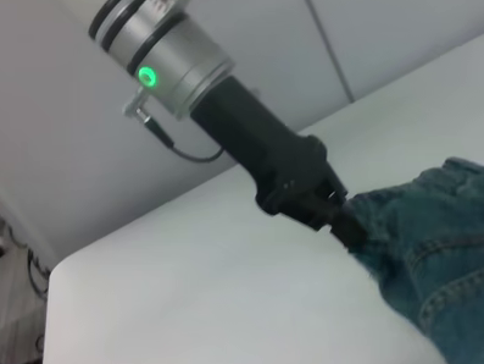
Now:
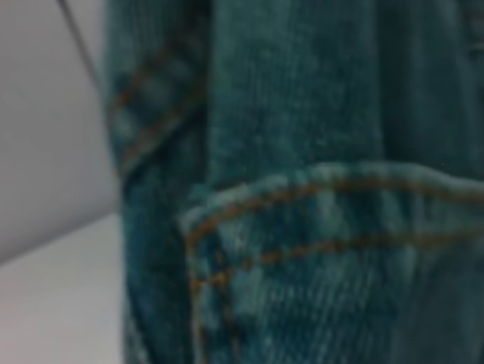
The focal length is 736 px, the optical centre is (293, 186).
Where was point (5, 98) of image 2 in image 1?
[252, 33]
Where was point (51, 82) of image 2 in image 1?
[283, 17]
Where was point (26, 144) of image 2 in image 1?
[269, 66]
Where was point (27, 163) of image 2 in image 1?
[271, 79]
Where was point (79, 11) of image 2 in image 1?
out of view
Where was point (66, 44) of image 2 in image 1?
out of view
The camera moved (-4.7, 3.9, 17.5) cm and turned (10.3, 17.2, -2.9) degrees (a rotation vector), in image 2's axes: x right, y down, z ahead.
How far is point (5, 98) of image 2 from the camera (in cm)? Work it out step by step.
In image 1: (252, 33)
Lens distortion: small
With the camera's turn undone = (252, 33) rotated by (-10.3, -17.2, 2.9) degrees = (27, 155)
Disparity in y = 155 − 98 = 57 px
Pixels from centre = 155 − 186 = -31 px
Depth = (focal length × move down − pixels from centre × move ahead) / disparity = (736 × 3.9 − (-31) × 17.5) / 57 = (2870.4 − (-542.5)) / 57 = 3412.9 / 57 = 59.9 cm
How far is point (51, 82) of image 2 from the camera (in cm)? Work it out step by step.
In image 1: (283, 17)
Lens distortion: small
With the camera's turn undone = (283, 17) rotated by (-10.3, -17.2, 2.9) degrees = (62, 142)
Disparity in y = 142 − 82 = 60 px
Pixels from centre = 142 − 186 = -44 px
Depth = (focal length × move down − pixels from centre × move ahead) / disparity = (736 × 3.9 − (-44) × 17.5) / 60 = (2870.4 − (-770)) / 60 = 3640.4 / 60 = 60.7 cm
